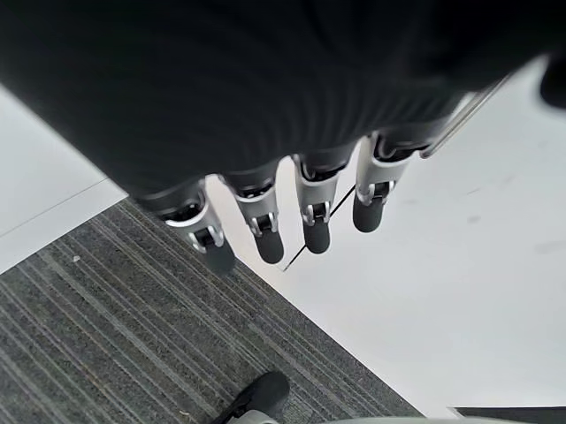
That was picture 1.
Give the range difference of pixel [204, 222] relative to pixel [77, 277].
-42.9cm.

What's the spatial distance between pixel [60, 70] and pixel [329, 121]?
5.7cm.

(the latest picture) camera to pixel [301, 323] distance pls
68.5cm.

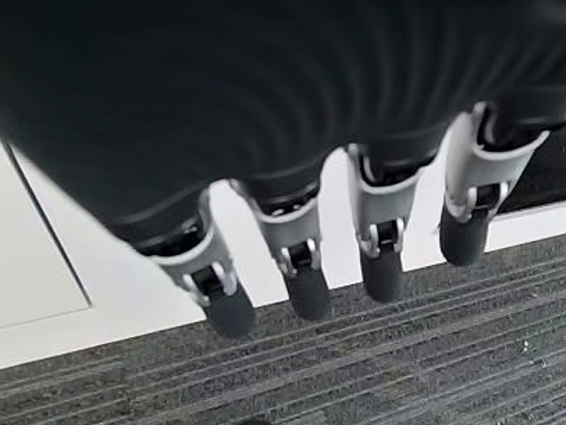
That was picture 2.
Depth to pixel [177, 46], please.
4.7cm.

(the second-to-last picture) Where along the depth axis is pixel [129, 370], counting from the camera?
54.5cm.

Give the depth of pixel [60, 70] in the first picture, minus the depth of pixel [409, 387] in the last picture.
-53.6cm.

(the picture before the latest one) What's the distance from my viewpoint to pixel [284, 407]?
63.7cm.

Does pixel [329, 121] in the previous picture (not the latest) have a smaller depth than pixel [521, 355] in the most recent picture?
Yes.

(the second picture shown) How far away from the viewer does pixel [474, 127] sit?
8.2cm.

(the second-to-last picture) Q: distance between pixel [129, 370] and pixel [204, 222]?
58.4cm.

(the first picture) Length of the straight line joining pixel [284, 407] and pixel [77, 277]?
52.0cm.

